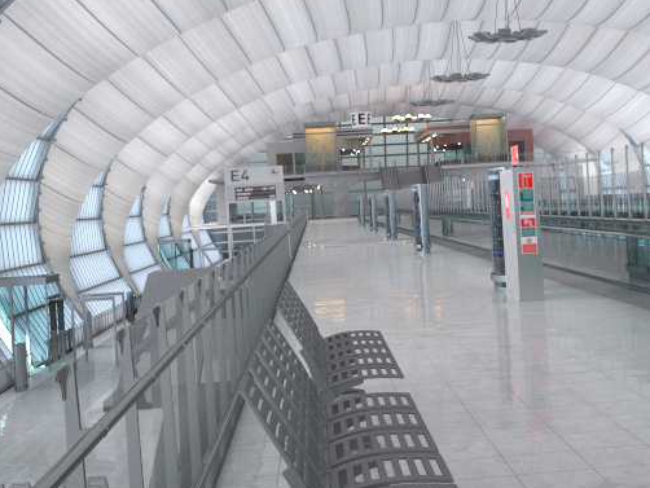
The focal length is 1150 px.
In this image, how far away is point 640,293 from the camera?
13691mm

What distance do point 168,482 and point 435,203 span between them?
46.8m

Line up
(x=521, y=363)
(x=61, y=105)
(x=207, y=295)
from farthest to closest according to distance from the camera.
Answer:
1. (x=61, y=105)
2. (x=521, y=363)
3. (x=207, y=295)

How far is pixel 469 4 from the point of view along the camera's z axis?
63.3 meters

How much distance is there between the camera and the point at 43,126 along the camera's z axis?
47467 mm

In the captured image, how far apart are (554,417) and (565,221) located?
16.8 metres

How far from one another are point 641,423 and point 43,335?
45.9 m

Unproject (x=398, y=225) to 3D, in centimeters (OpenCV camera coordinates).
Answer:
(353, -87, 5504)

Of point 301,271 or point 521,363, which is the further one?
point 301,271

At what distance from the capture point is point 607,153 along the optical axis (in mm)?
20941

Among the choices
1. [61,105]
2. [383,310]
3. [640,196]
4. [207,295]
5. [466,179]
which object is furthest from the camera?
[61,105]

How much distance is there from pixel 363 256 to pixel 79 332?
25.3 metres

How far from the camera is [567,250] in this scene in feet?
59.2

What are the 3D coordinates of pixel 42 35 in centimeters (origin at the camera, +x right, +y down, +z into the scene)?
(-1023, -760, 4257)

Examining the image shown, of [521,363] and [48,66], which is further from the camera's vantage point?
[48,66]

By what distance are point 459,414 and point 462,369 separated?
203 centimetres

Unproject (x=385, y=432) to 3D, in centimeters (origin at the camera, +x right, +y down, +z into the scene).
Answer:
(26, 82, 502)

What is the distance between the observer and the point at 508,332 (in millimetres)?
12191

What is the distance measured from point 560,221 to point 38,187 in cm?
4291

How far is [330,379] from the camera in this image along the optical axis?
22.6 ft

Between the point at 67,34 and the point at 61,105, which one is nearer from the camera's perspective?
the point at 67,34

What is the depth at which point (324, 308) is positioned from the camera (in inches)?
647

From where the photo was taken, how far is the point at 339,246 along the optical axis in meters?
40.0
